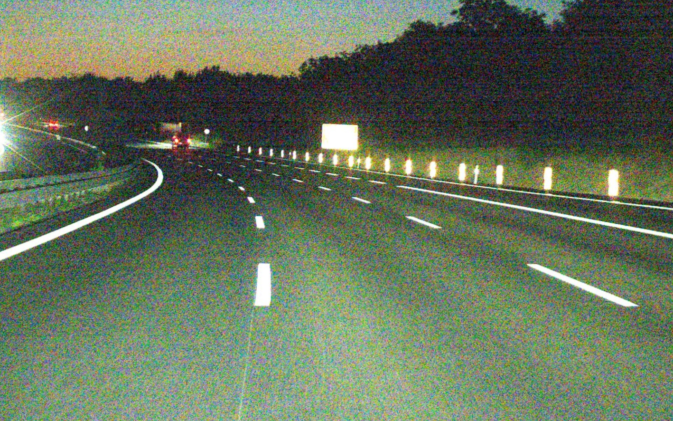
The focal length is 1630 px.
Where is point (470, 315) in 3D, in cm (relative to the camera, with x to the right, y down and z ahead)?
(130, 102, 1582)

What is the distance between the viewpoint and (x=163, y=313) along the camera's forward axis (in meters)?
15.8

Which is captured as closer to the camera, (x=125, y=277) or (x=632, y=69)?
(x=125, y=277)

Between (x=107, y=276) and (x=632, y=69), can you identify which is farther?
(x=632, y=69)

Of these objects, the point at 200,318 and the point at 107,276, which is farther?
the point at 107,276

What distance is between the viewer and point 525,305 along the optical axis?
16867 millimetres

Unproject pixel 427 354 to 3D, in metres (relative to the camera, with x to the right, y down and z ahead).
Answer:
(0.70, 1.11, 12.66)

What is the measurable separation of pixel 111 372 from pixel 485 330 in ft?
13.8

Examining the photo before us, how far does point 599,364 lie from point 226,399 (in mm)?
3215

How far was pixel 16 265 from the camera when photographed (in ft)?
74.2

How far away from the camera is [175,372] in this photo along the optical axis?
37.8 feet

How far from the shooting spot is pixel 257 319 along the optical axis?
15.4m

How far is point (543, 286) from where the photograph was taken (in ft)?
62.8

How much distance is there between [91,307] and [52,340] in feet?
9.32

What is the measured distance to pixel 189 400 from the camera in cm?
1038

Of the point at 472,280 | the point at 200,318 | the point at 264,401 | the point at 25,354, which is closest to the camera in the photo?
the point at 264,401

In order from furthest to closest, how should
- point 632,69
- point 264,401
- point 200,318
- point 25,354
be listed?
point 632,69, point 200,318, point 25,354, point 264,401

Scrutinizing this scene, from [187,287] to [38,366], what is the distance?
6.98 meters

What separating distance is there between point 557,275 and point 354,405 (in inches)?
440

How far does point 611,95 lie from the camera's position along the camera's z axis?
73.2 metres

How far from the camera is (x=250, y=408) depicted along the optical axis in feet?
33.1

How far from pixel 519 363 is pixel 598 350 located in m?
1.23

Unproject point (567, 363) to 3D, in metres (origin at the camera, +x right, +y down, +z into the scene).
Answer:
(1.74, 1.14, 12.27)
